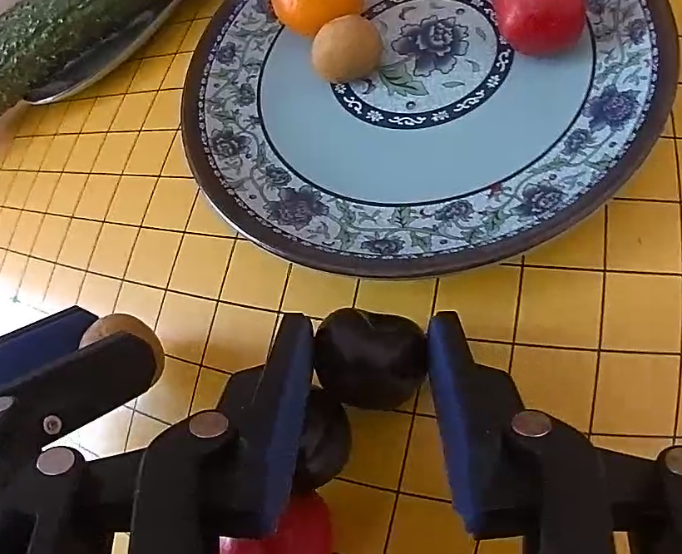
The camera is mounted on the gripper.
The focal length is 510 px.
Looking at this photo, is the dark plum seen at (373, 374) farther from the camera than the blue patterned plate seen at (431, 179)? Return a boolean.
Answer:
False
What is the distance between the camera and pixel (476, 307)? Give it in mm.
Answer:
139 mm, roughly.
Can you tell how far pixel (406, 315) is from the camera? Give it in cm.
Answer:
14.5 cm from the camera.
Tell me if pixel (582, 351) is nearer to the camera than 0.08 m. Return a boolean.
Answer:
False
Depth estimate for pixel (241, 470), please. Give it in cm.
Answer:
I'd say 7.8 cm.
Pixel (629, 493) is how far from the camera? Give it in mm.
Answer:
Close to 67 mm.
